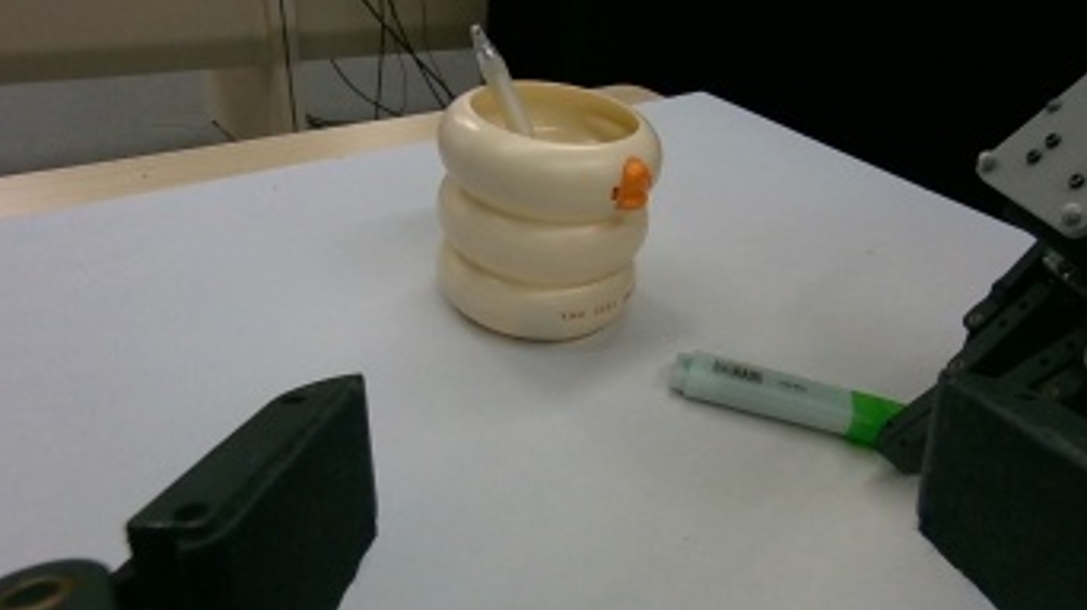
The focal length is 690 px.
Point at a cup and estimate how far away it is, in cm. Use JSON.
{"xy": [545, 192], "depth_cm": 28.4}
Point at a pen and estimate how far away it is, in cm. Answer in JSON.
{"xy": [850, 414], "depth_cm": 30.9}
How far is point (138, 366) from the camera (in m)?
0.285
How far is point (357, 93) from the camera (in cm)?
207.3
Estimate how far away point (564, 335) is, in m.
0.331
